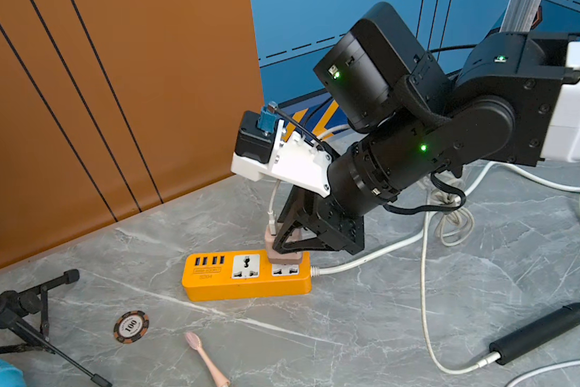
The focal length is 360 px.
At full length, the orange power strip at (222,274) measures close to 15.7 cm.
